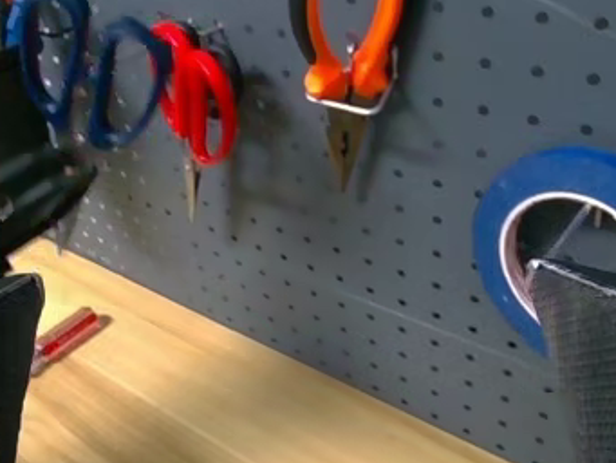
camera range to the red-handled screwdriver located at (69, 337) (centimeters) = 63.3
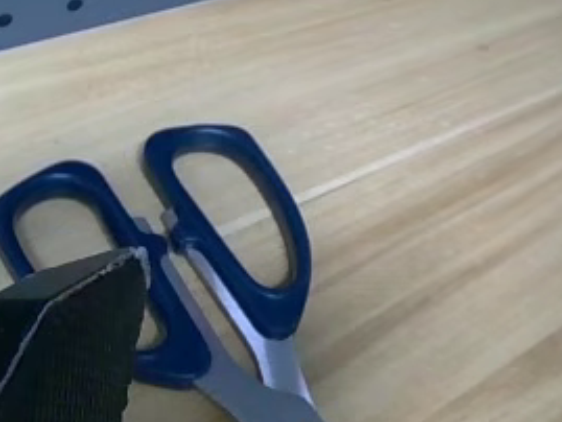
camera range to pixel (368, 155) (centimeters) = 29.5
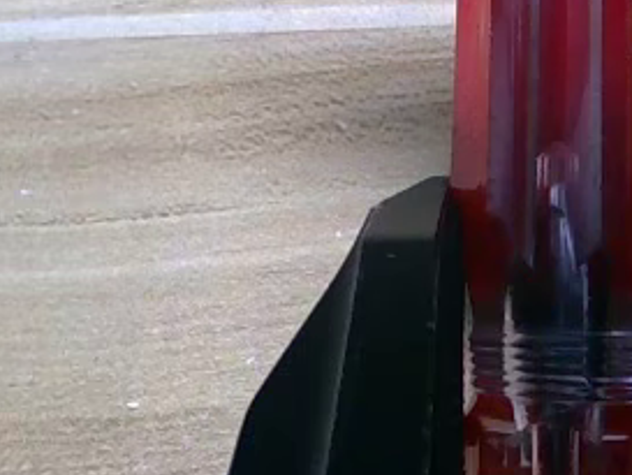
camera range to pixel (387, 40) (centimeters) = 11.8
